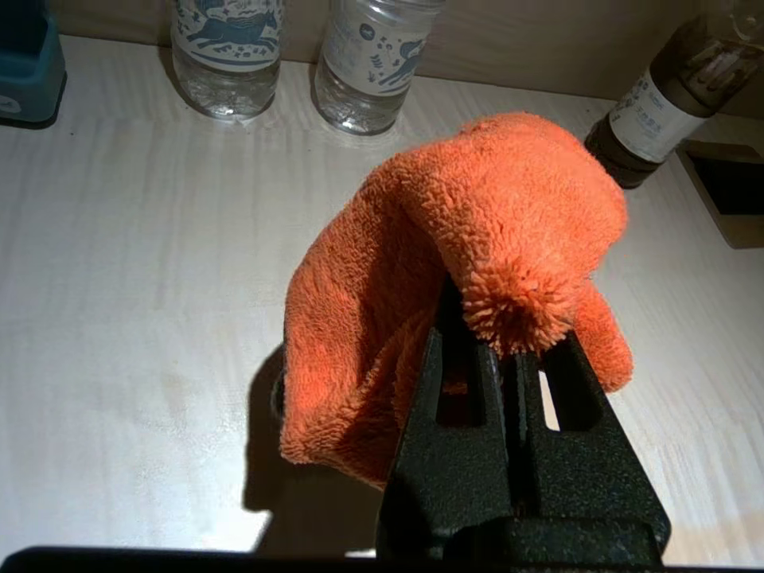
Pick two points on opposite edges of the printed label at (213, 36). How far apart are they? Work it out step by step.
True span ≈ 6.1 cm
Edge pixels: (171, 36), (279, 36)
Apparent span = 279 - 171 = 108 px
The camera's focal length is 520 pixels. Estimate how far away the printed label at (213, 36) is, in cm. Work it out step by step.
Distance = focal length · true span / apparent span = 520 · 6.1 / 108 = 29.4 cm
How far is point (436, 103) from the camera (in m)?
0.420
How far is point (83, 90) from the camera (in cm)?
31.0
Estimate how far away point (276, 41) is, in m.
0.309
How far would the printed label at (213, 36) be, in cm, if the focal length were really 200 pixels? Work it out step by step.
Distance = focal length · true span / apparent span = 200 · 6.1 / 108 = 11.3 cm
